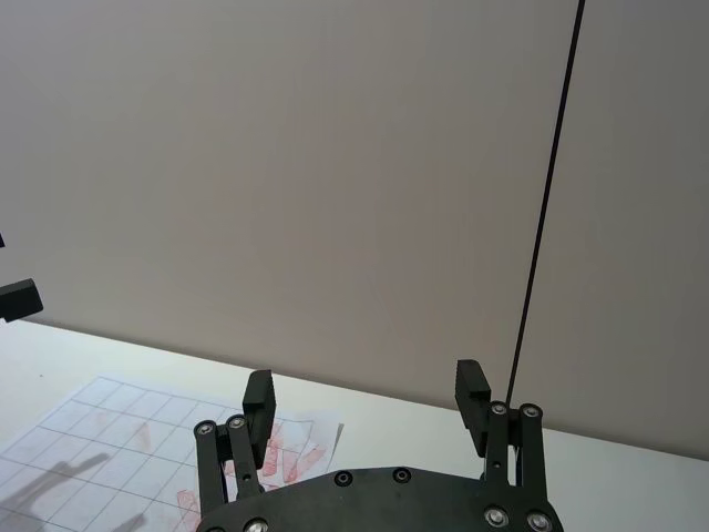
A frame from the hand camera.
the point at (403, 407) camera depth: 18.2 in
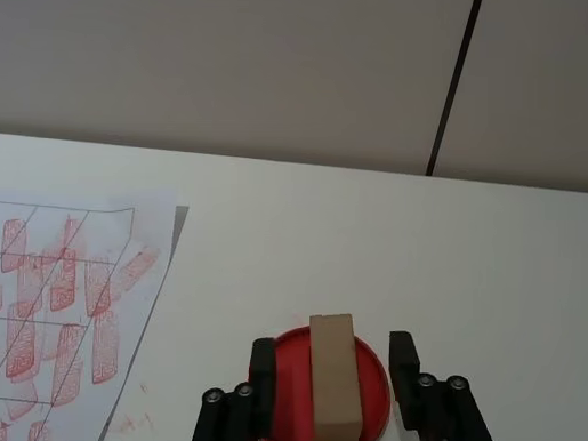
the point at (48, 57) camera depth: 12.2 in
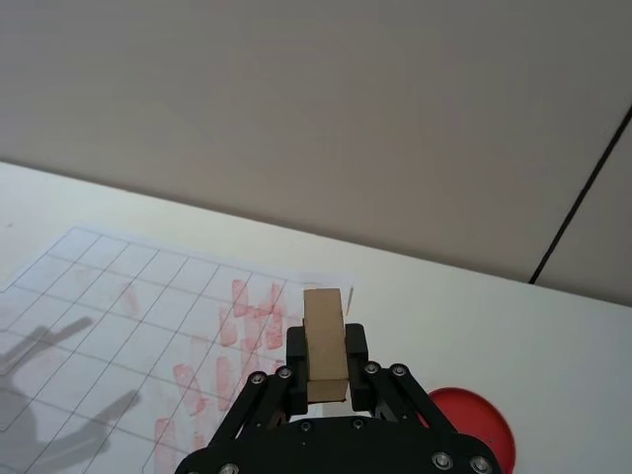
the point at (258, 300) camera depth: 13.3 in
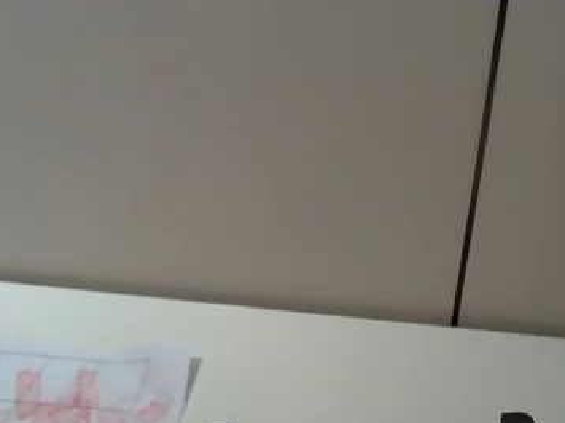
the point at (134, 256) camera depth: 18.0 in
